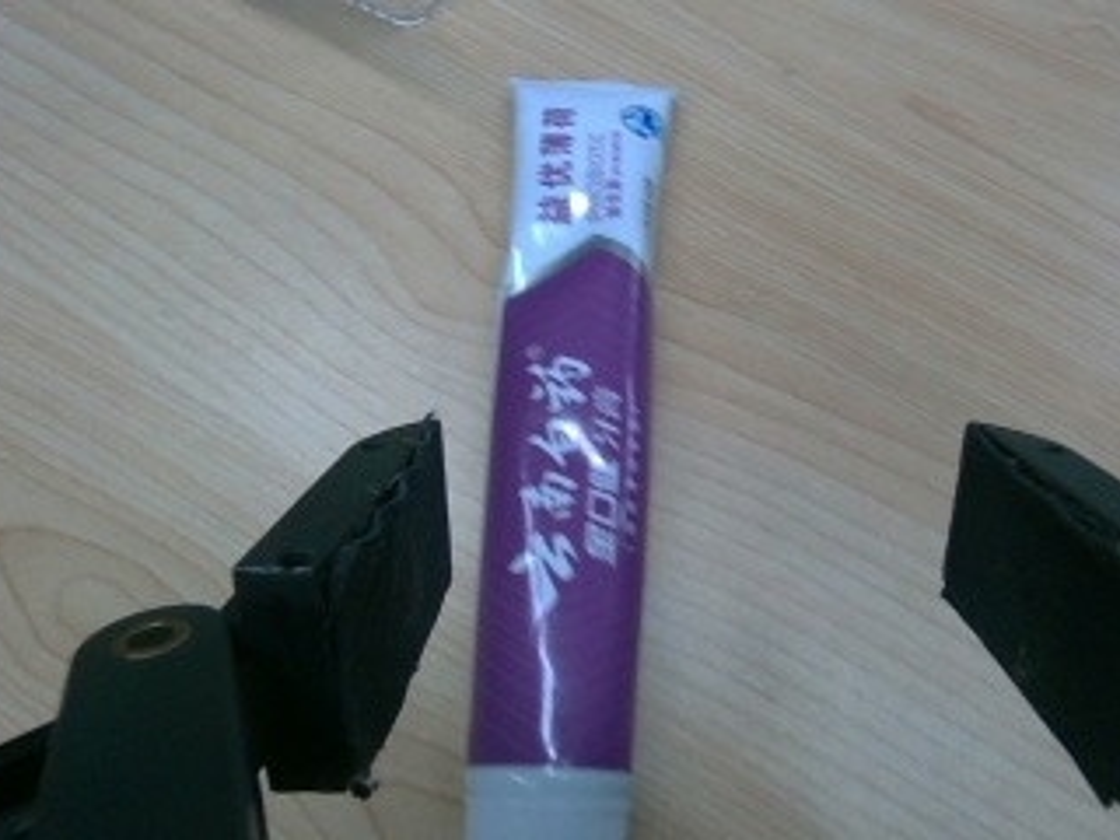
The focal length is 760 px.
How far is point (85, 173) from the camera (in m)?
0.199
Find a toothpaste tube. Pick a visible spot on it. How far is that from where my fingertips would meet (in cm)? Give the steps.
Where the fingertips would meet: pixel (692, 463), depth ≈ 11.2 cm
Toothpaste tube: pixel (568, 446), depth ≈ 15.1 cm
Ahead = object depth − fingertip depth = 15.1 − 11.2 = 3.9 cm
Right of the fingertips ≈ -2.1 cm
Down from the fingertips ≈ -0.1 cm
Total distance = √(ahead² + right² + down²) = √(3.9² + (-2.1)² + (-0.1)²) = 4.4 cm
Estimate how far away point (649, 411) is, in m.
0.163
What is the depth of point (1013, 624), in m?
0.084
